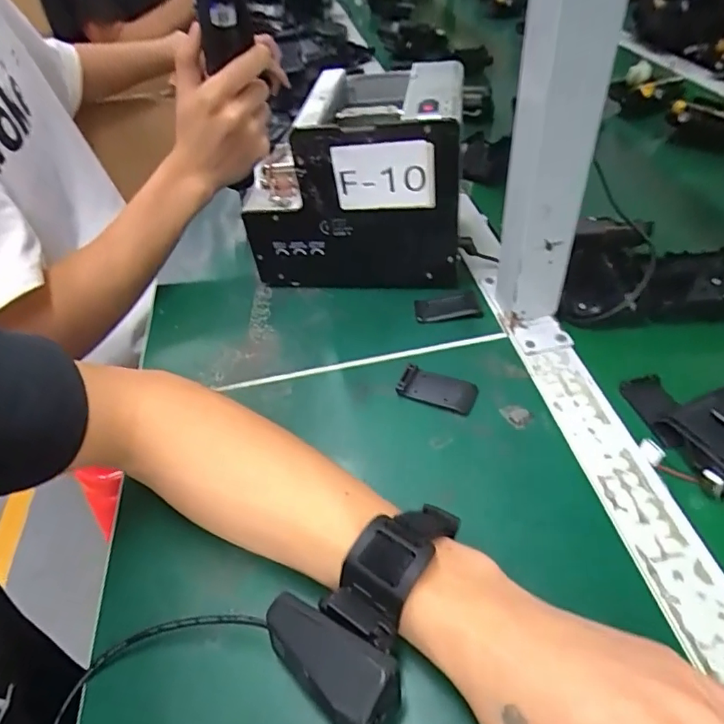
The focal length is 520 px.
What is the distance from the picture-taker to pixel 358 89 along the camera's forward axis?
477 mm

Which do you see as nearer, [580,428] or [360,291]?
[580,428]

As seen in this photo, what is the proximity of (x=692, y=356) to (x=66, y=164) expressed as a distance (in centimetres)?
66.2

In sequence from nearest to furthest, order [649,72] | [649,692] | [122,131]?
[649,692] → [649,72] → [122,131]

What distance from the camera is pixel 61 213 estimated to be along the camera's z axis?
561mm

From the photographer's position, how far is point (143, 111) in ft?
2.815

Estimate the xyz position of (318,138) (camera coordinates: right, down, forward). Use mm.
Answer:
(-32, -164, 381)

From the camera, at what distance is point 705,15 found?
0.741 m

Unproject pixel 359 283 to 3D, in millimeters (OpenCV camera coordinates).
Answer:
(-2, -71, 467)

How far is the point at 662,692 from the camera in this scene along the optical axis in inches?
7.57

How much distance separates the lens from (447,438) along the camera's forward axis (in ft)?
1.161

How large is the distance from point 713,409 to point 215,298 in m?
0.401

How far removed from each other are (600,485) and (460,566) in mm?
123

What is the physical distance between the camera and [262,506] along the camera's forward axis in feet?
0.893

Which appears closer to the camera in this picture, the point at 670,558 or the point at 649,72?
the point at 670,558

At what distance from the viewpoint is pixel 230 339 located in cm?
44.7

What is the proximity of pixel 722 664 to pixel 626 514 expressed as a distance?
0.263 ft

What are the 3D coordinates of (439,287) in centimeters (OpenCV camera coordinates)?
(6.9, -6.6, 45.9)

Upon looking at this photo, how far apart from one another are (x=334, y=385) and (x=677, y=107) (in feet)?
1.796

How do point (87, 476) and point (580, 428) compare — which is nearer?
point (580, 428)

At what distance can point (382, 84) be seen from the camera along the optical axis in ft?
1.576

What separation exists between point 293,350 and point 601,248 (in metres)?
0.279

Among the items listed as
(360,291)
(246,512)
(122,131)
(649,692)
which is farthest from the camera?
(122,131)
